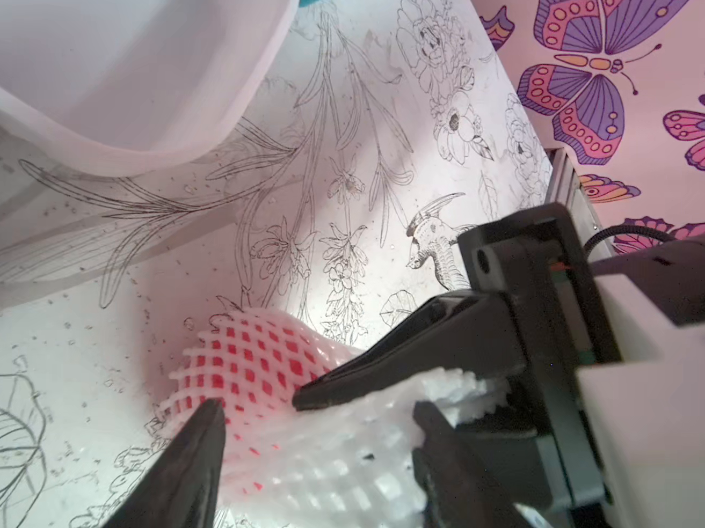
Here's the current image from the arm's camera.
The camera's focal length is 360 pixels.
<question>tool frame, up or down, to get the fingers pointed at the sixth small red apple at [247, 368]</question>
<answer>Down</answer>
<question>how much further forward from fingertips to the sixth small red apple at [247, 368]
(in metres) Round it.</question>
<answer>0.05 m</answer>
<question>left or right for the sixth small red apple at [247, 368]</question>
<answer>Left</answer>
